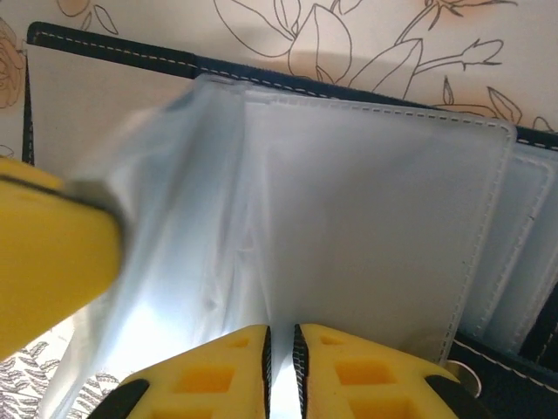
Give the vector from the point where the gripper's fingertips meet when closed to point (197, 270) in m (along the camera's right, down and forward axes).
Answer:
(-0.026, -0.018, 0.006)

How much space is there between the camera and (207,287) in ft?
0.324

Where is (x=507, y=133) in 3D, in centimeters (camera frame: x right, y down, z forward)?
(4.8, -1.6, 7.1)

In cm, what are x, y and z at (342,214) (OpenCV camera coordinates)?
(1.4, 0.1, 8.1)

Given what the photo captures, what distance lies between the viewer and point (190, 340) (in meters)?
0.107

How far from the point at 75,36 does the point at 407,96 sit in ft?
0.319

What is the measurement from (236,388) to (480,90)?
0.077 m

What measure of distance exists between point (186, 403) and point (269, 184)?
49mm

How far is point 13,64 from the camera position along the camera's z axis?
111 millimetres

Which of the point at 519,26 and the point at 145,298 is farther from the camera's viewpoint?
the point at 145,298

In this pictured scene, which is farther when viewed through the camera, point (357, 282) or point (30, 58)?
point (30, 58)

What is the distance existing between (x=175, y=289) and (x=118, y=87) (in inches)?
2.45

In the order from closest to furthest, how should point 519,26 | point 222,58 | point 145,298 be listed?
1. point 519,26
2. point 222,58
3. point 145,298

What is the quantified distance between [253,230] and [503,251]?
5.9 cm

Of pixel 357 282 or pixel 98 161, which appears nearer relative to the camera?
pixel 357 282

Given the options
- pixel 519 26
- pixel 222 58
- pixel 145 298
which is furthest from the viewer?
pixel 145 298

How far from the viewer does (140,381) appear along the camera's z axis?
63 mm

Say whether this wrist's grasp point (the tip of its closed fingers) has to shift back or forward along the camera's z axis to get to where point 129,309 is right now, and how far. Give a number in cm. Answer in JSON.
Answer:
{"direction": "forward", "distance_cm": 1.9}

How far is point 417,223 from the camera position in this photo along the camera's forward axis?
3.02 inches

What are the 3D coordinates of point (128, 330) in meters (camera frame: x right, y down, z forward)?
(-0.052, 0.041, 0.115)

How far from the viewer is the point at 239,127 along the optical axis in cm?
8.5

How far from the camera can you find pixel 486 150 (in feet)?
0.233

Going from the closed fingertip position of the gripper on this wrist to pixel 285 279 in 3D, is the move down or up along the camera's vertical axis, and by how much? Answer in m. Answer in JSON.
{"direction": "up", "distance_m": 0.017}

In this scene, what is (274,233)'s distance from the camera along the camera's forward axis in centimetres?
8.6

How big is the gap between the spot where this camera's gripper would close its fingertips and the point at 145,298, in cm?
4.8

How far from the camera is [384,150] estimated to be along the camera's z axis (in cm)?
7.6

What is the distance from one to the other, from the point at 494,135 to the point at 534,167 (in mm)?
11
